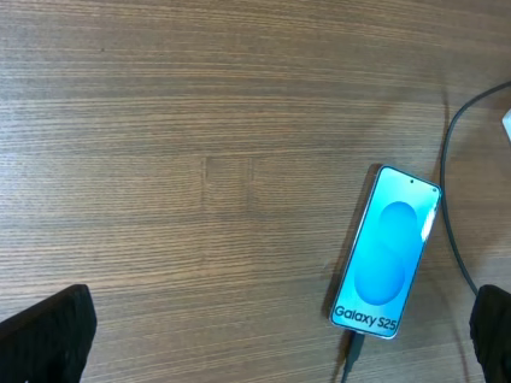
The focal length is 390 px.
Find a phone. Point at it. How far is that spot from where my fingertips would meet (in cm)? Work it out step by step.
Where the fingertips would meet: pixel (283, 306), depth ≈ 9.5 cm
Phone: pixel (403, 200), depth ≈ 35.1 cm
Ahead = object depth - fingertip depth = 35.1 - 9.5 = 25.6 cm
Right of the fingertips ≈ 10.5 cm
Down from the fingertips ≈ -0.4 cm
Distance = √(ahead² + right² + down²) = √(25.6² + 10.5² + (-0.4)²) = 27.7 cm
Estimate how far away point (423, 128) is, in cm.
36.7
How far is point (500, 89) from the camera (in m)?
0.395
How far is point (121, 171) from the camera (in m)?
0.285
